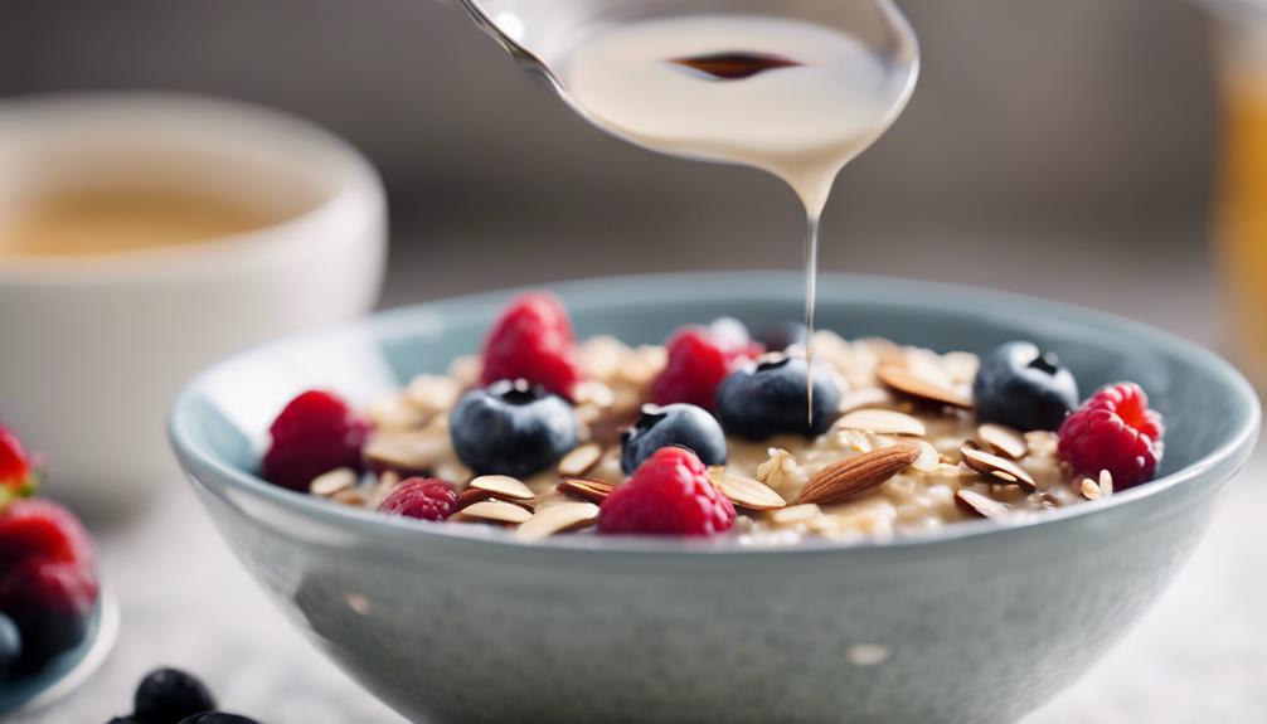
Okay, and how long is the raspberry seen at (668, 499)? (in cm)
Answer:
1.7 cm
Would a 3 cm slot accommodate the blueberry seen at (511, 429) widthwise?
a) Yes
b) No
Answer:
a)
Tell me how far it is between the sliced almond seen at (858, 474) and the blueberry seen at (511, 429).
a) 12.3 cm
b) 5.6 cm
Answer:
b)
Report the depth value at the blueberry seen at (511, 429).
a) 74.8 cm
b) 36.6 cm
Answer:
b)
